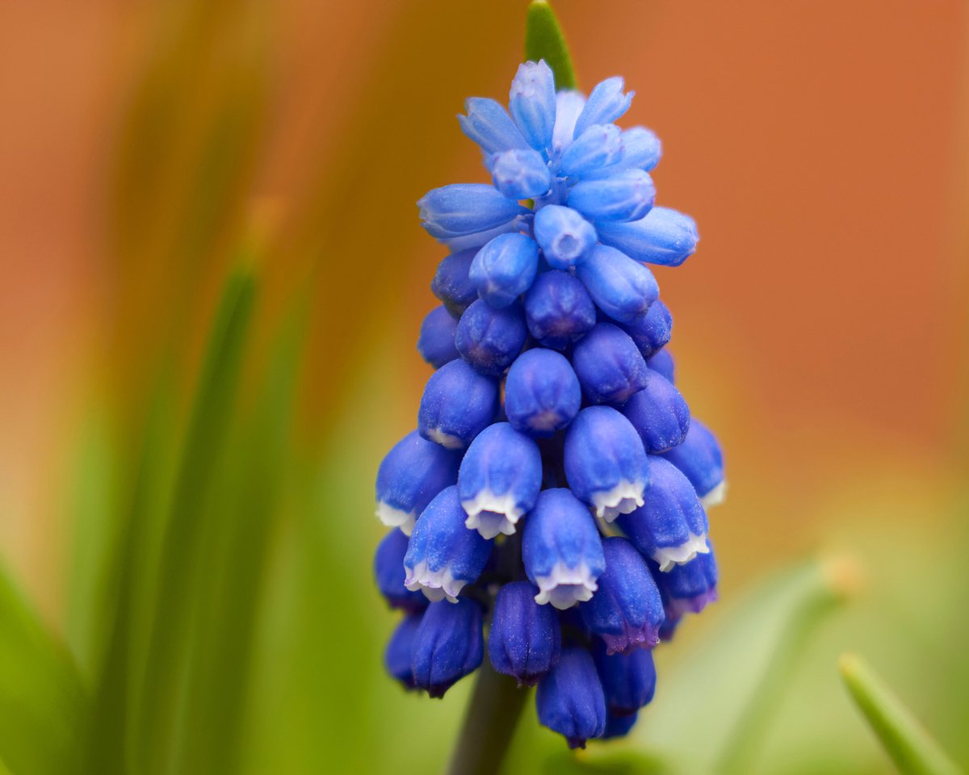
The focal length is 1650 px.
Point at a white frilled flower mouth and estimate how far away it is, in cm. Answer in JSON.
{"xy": [492, 513], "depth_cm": 7.5}
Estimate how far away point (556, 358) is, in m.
0.08
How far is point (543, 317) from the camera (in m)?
0.07
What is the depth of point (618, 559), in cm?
7.7
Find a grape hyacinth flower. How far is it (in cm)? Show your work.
Location: (548, 423)
Edge pixels: (543, 60), (543, 723)
Span in pixels = 723 - 60 = 663 px
Actual span ≈ 3.1 cm
Distance from the camera = focal length · actual span / span in pixels = 1650 · 3.1 / 663 = 7.7 cm
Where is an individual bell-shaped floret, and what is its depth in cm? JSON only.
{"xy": [562, 549], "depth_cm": 7.4}
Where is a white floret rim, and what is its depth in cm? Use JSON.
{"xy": [566, 586], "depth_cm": 7.5}
